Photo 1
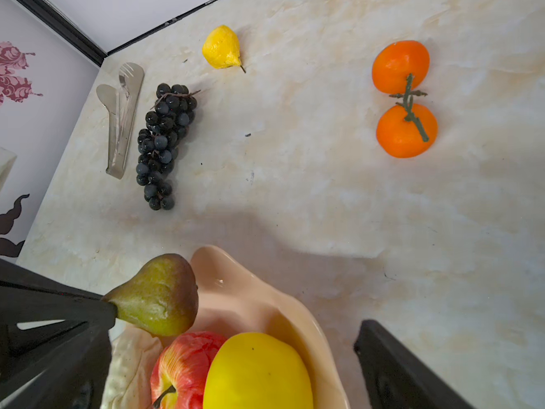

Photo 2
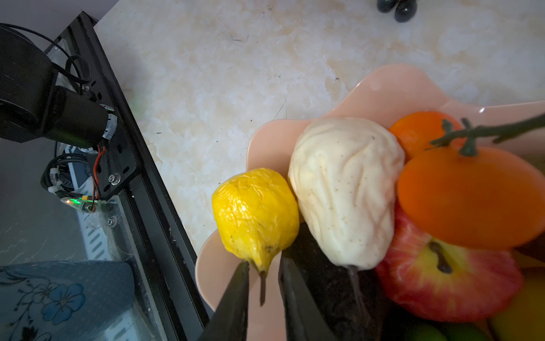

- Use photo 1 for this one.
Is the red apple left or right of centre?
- left
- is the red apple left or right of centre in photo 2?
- right
